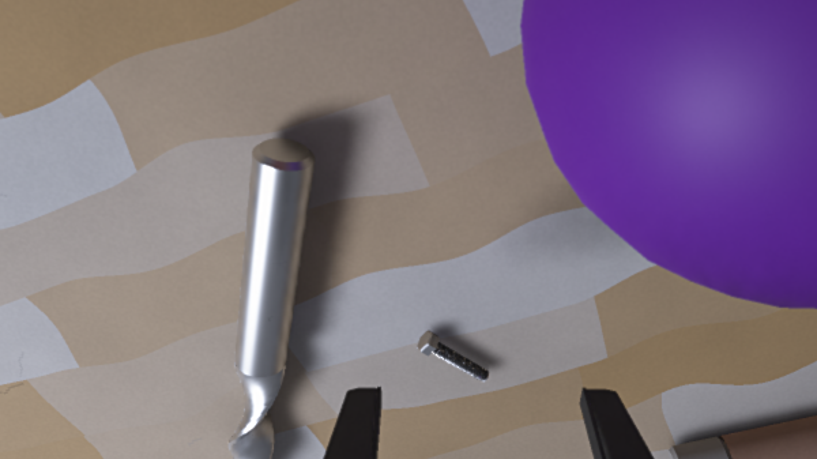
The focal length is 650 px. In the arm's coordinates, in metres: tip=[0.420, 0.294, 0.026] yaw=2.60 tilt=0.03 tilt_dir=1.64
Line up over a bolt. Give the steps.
Bolt: at (450, 356)
Spot straight below the gripper: (469, 290)
Offset right in the picture: about -0.004 m
Offset up in the picture: about -0.015 m
Picture right, in the arm's axes = (cos(yaw), sin(yaw)) = (cos(2.60), sin(2.60)) = (-0.857, 0.516)
Picture up, in the arm's axes = (-sin(yaw), cos(yaw)) = (-0.516, -0.857)
Move = offset right * picture right + offset up * picture up = -0.004 * (-0.857, 0.516) + (-0.015) * (-0.516, -0.857) = (0.011, 0.011) m
Target = tip + move = (0.420, 0.294) + (0.011, 0.011) = (0.431, 0.305) m
Length of the move = sqrt(0.011^2 + 0.011^2) = 0.016 m
Lined up to begin with (within 0.02 m)? 0.016 < 0.02, so yes
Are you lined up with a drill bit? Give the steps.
Drill bit: at (266, 315)
Spot straight below the gripper: (469, 290)
Offset right in the picture: about -0.040 m
Offset up in the picture: about 0.003 m
Picture right, in the arm's axes = (cos(yaw), sin(yaw)) = (cos(2.60), sin(2.60)) = (-0.857, 0.516)
Picture up, in the arm's axes = (-sin(yaw), cos(yaw)) = (-0.516, -0.857)
Move = offset right * picture right + offset up * picture up = -0.040 * (-0.857, 0.516) + 0.003 * (-0.516, -0.857) = (0.033, -0.023) m
Target = tip + move = (0.420, 0.294) + (0.033, -0.023) = (0.453, 0.271) m
Length of the move = sqrt(0.033^2 + (-0.023)^2) = 0.040 m
Lined up (within 0.02 m)? 0.040 >= 0.02, so no
